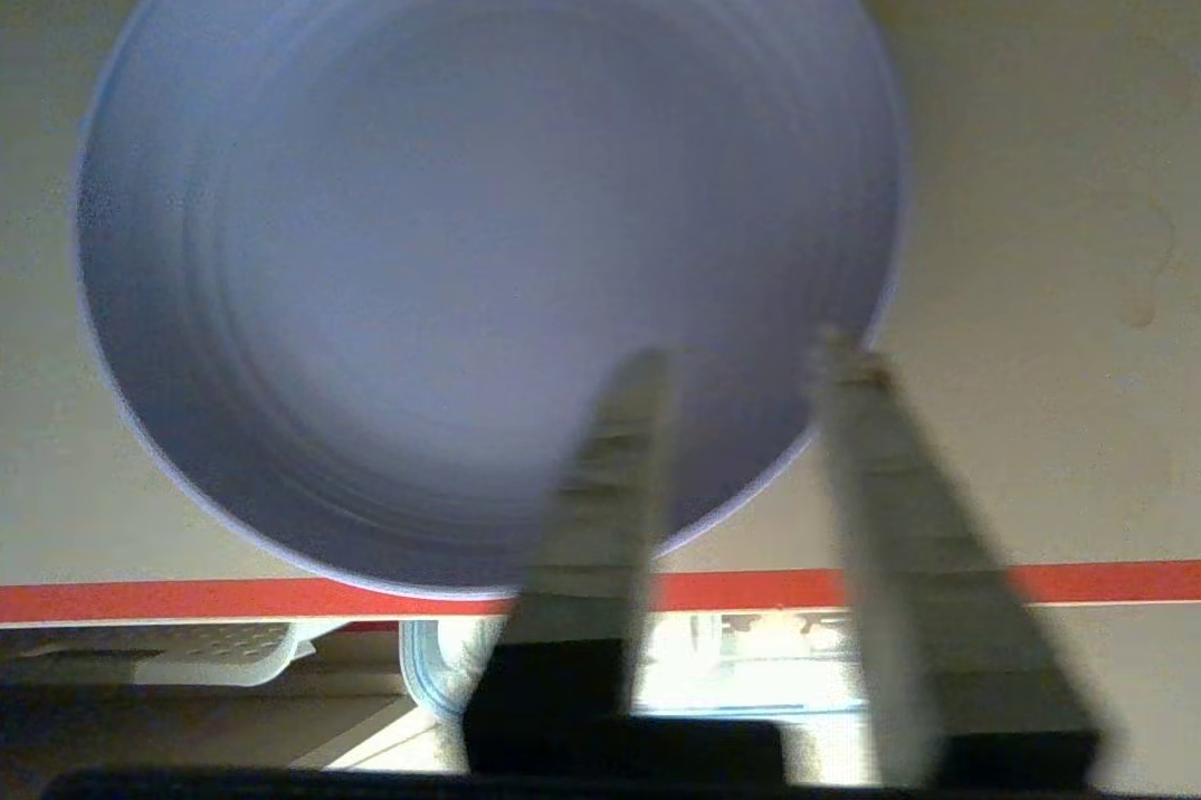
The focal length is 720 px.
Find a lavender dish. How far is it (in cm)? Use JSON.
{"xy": [470, 275], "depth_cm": 19.7}
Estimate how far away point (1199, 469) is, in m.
0.185
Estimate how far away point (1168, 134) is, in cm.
20.0
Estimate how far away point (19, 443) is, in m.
0.193
